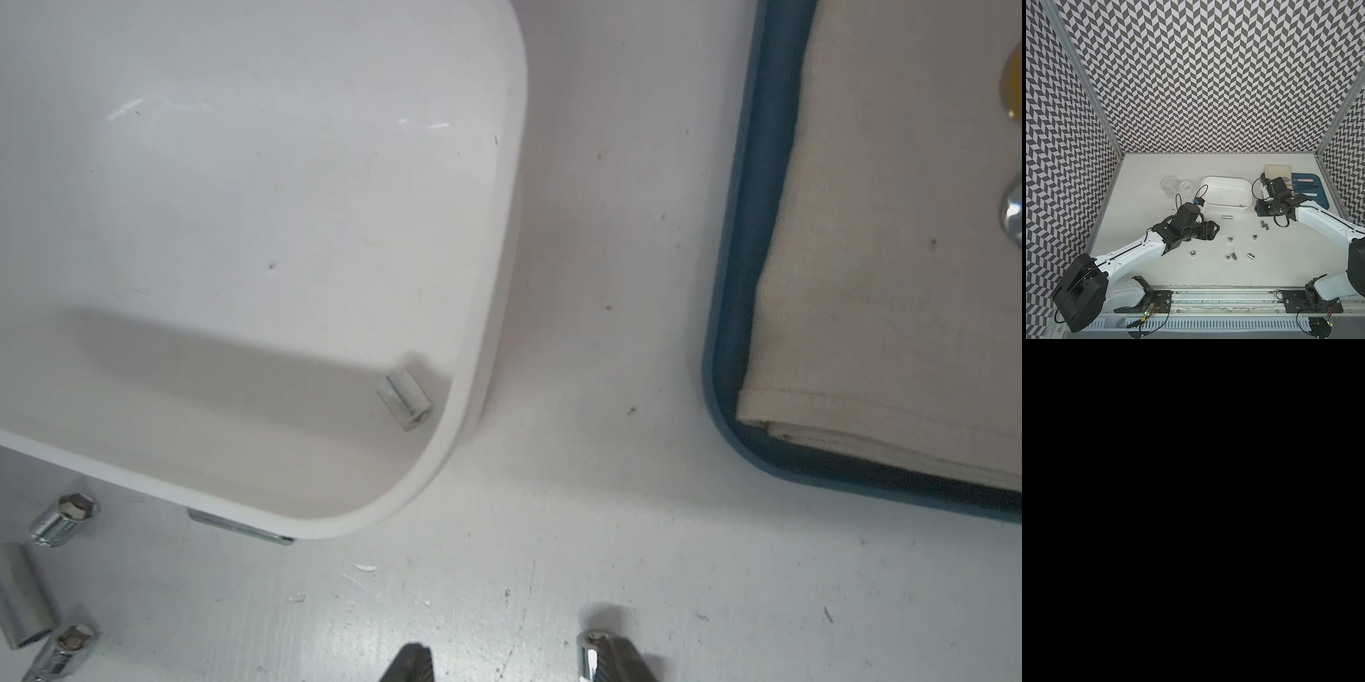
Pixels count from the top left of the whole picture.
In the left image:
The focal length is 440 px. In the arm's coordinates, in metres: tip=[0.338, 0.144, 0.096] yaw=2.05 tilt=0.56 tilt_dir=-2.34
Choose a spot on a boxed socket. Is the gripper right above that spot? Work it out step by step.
Boxed socket: at (406, 402)
Where the gripper would land: (525, 553)
Gap right in the picture ~ -0.046 m
Gap up in the picture ~ 0.055 m
Picture right, in the arm's axes = (cos(yaw), sin(yaw)) = (cos(2.05), sin(2.05)) = (-0.461, 0.887)
Picture up, in the arm's axes = (-sin(yaw), cos(yaw)) = (-0.887, -0.461)
Move = gap right * picture right + gap up * picture up = -0.046 * (-0.461, 0.887) + 0.055 * (-0.887, -0.461) = (-0.028, -0.066) m
Goal = tip + move = (0.338, 0.144) + (-0.028, -0.066) = (0.310, 0.078) m
Length of the move = sqrt((-0.028)**2 + (-0.066)**2) = 0.072 m
Lined up (within 0.02 m)? 0.072 >= 0.02, so no
